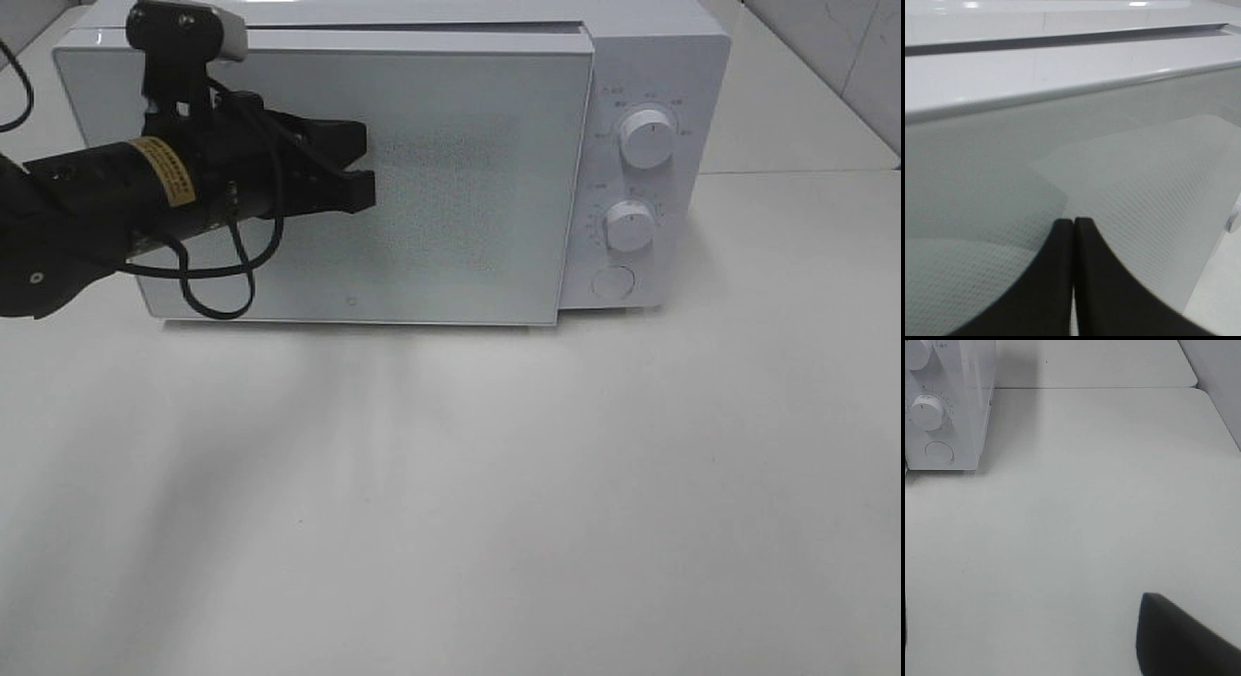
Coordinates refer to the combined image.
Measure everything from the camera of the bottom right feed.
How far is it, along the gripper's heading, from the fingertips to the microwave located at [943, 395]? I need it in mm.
368mm.
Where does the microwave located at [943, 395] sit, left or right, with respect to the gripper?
Left.
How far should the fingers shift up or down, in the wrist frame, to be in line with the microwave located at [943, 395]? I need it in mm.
Up by 45mm.
